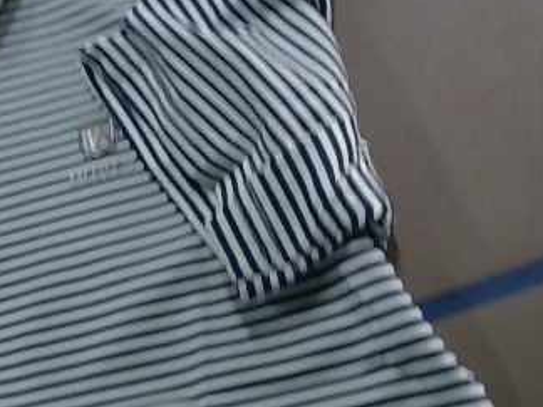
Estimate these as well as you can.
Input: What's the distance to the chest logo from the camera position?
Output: 36.1 centimetres
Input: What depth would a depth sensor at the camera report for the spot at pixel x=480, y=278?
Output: 28.6 centimetres
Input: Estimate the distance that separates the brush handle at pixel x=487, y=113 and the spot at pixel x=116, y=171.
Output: brush handle not found
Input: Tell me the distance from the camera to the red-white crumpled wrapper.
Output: not found
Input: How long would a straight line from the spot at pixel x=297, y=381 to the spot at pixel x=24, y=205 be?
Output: 15.5 centimetres
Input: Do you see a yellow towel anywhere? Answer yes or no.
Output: no
